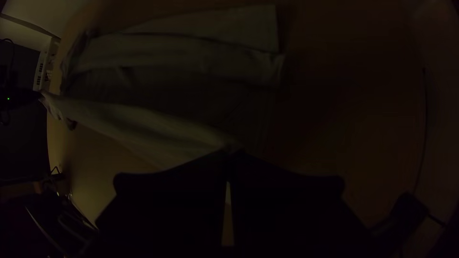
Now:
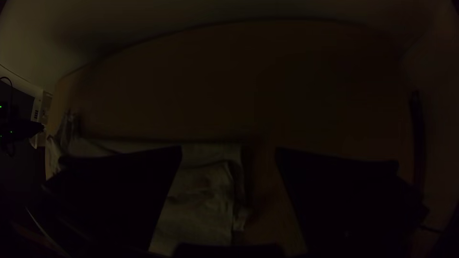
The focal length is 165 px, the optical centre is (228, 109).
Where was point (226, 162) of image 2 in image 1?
[261, 17]
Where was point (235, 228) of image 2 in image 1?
[269, 85]
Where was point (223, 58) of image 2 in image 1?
out of view
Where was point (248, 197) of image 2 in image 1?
[282, 54]
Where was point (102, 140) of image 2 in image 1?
[125, 29]
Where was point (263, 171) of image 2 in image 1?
[294, 32]
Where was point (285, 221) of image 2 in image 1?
[319, 86]
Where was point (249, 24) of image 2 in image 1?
out of view
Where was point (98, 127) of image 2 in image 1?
[120, 24]
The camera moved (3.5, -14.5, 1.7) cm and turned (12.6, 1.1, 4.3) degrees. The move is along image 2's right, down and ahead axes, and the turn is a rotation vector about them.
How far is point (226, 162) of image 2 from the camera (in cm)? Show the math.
Same point in image 1: (261, 17)
Lens distortion: too large to triangulate
Depth ≈ 19.6 cm
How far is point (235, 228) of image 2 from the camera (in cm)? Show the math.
Same point in image 1: (269, 85)
Lens distortion: too large to triangulate
Depth ≈ 17.4 cm
